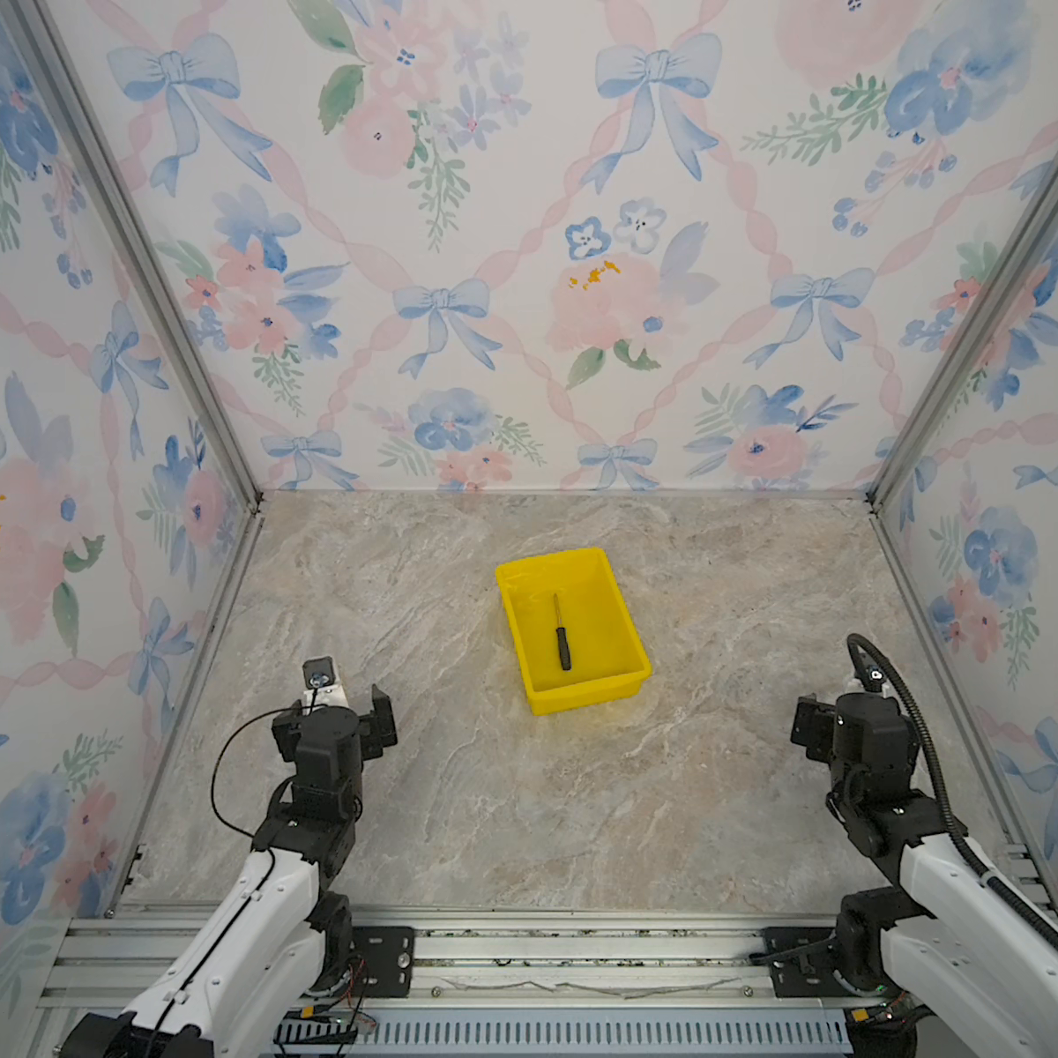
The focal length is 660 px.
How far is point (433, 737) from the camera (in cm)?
93.2
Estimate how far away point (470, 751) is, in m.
0.921
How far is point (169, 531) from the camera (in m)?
1.011
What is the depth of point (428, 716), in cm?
95.0
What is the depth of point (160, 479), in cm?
97.7
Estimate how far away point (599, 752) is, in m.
0.918
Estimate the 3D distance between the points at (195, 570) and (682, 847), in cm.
85.8
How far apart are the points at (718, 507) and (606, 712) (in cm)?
47.3
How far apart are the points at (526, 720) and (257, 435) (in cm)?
69.3
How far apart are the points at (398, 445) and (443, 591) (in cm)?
28.5
